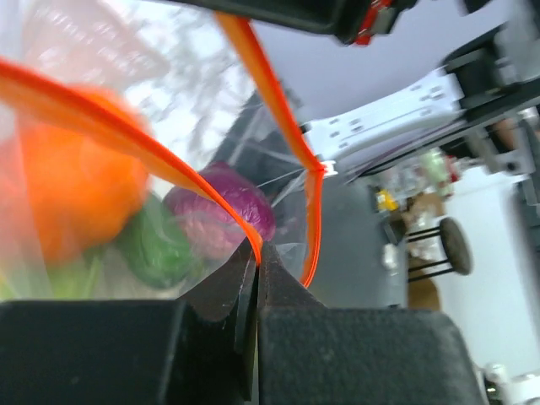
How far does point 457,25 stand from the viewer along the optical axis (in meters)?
0.560

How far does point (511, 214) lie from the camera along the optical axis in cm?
244.0

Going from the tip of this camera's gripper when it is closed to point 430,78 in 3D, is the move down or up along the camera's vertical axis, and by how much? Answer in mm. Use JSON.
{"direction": "up", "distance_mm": 178}

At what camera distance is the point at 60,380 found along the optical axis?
29 millimetres

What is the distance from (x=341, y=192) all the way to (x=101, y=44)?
1.809 ft

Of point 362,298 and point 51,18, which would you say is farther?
point 362,298

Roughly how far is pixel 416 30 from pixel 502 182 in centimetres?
255.7

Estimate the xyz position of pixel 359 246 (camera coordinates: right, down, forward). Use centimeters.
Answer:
(20.0, 9.3, 76.1)

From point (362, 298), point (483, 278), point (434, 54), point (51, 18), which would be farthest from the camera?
point (483, 278)

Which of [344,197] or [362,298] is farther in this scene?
[344,197]

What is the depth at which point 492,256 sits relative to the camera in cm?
238.0

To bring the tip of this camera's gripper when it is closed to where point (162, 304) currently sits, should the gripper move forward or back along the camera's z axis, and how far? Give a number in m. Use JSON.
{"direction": "back", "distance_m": 0.116}

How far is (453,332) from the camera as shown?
0.032 metres

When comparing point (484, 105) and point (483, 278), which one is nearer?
point (484, 105)

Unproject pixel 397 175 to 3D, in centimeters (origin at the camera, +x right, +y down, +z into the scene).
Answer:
(35.9, -8.8, 94.2)

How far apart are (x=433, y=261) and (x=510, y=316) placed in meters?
0.664

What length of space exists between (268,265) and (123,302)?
75 mm

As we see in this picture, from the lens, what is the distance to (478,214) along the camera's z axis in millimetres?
2577

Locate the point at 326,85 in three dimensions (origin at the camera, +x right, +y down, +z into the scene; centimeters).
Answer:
(11.7, -26.2, 71.6)

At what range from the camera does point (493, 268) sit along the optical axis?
2.341 m

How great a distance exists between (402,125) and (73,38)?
428 millimetres

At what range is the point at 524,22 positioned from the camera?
0.257 metres

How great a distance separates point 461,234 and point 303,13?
2.204 meters

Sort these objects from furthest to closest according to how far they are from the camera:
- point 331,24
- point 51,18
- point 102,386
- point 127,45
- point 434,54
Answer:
point 434,54, point 127,45, point 51,18, point 331,24, point 102,386

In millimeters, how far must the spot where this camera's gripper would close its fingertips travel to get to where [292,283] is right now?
59

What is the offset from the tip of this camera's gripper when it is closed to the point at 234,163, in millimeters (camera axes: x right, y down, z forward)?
(-56, -91, 406)

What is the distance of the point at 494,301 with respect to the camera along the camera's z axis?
224.2 cm
